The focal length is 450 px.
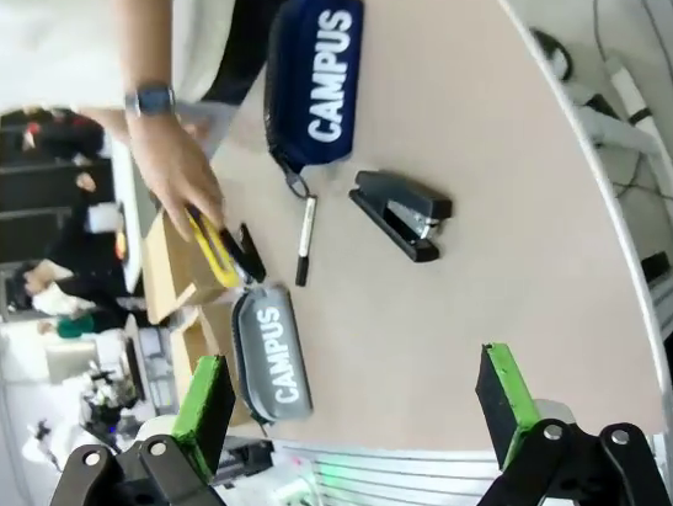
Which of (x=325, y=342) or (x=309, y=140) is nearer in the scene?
(x=309, y=140)

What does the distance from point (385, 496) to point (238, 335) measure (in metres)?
0.434

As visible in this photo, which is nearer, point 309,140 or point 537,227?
point 537,227

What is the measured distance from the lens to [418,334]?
0.460 meters

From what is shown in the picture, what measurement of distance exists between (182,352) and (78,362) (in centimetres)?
548.2

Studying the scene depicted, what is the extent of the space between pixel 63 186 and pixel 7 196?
902 mm

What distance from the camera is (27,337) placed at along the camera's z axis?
5022mm

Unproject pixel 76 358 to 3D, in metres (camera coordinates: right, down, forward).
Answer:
(-3.546, 1.463, 5.309)

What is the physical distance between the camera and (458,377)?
0.420 metres

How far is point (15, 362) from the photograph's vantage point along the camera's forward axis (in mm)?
4794

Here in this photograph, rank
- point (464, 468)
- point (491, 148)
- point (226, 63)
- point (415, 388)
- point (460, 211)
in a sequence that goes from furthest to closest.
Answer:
point (226, 63) → point (464, 468) → point (415, 388) → point (460, 211) → point (491, 148)

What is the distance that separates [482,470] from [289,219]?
470mm

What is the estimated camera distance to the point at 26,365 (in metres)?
4.872

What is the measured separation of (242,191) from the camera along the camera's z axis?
2.652 feet

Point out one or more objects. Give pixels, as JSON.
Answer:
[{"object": "yellow utility knife", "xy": [214, 250]}]

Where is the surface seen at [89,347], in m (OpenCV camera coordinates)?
(-3.425, 1.328, 5.476)

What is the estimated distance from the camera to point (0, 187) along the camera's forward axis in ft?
17.114

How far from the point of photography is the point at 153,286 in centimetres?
112.1
